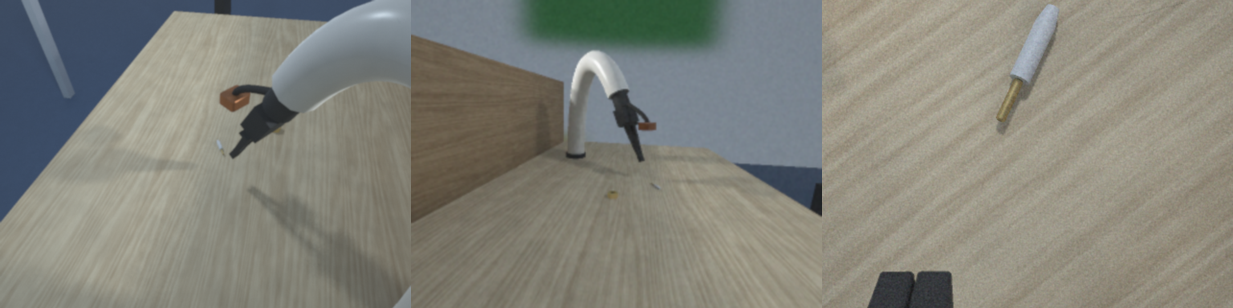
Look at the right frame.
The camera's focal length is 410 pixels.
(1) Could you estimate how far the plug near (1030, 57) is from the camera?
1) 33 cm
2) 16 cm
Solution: 2)
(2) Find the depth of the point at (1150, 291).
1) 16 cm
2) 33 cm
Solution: 1)
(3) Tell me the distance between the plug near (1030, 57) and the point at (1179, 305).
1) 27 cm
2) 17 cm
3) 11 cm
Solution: 3)
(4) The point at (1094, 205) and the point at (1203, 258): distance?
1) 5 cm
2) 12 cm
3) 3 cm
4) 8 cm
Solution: 1)
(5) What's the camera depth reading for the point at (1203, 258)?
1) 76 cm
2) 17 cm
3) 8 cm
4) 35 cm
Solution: 2)
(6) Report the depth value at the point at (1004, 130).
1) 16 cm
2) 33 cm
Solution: 1)
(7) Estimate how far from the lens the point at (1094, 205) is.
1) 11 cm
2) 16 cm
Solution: 2)
